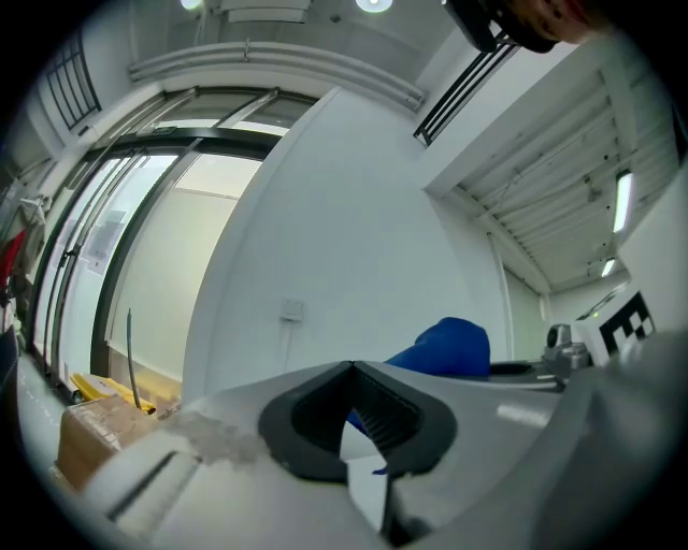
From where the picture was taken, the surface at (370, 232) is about 84.5 centimeters away.
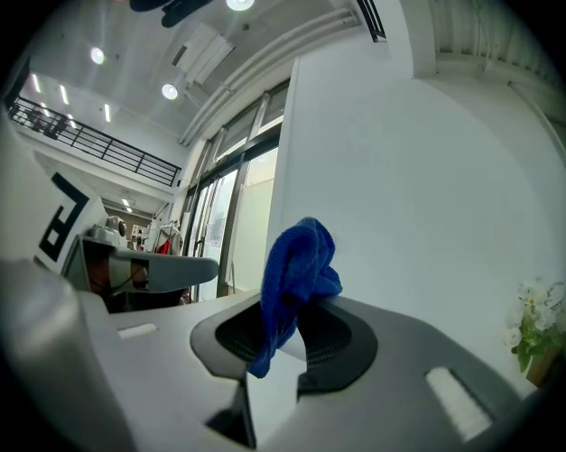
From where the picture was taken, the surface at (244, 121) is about 249.4 centimeters away.
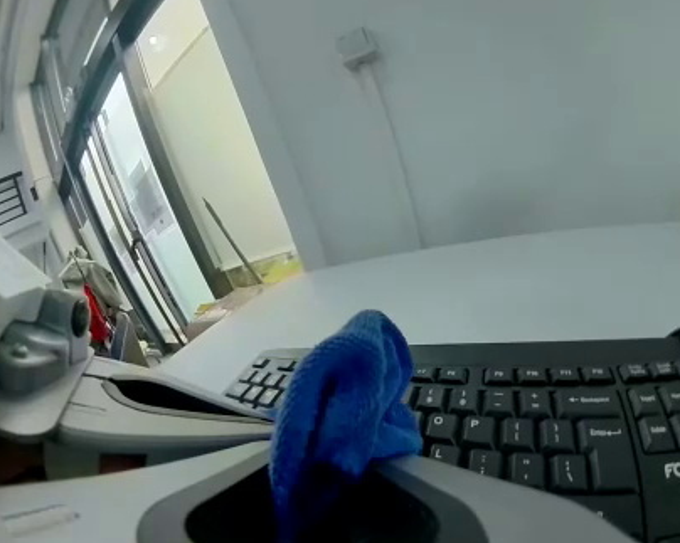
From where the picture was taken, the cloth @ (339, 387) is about 7.3 centimeters away.
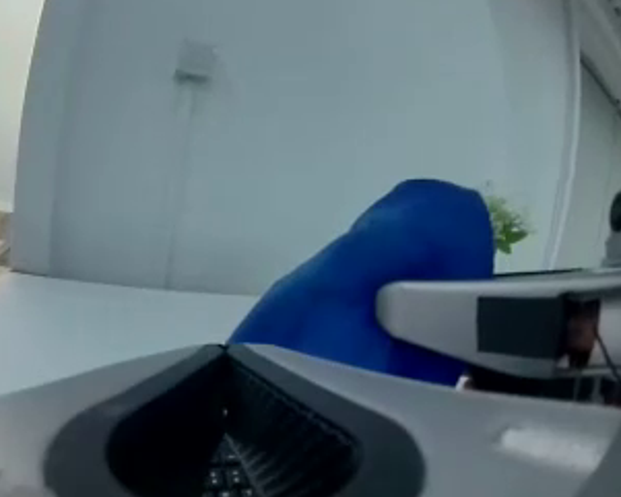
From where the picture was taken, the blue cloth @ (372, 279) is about 14.6 centimeters away.
